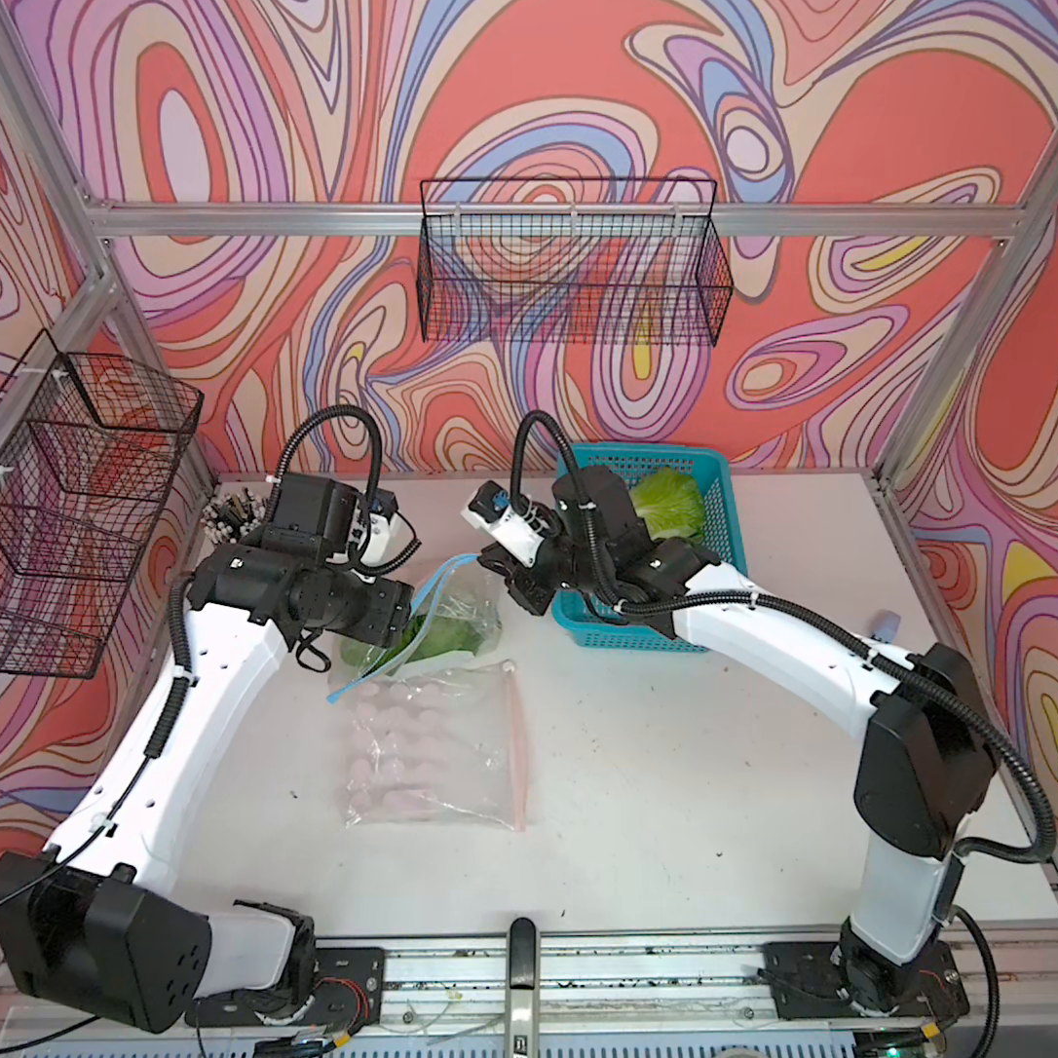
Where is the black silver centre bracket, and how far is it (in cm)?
(521, 932), 73.2 cm
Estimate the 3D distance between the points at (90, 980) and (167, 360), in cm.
88.1
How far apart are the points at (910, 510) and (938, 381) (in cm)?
22.8
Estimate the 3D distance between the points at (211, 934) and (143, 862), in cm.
10.1
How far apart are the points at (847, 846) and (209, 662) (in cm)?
75.6
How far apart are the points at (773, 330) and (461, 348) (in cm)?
46.8
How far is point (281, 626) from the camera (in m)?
0.512
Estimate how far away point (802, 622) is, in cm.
54.9
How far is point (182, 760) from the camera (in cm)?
43.6
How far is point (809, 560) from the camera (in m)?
1.117
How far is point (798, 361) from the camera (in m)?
1.107
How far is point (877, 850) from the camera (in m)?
0.573
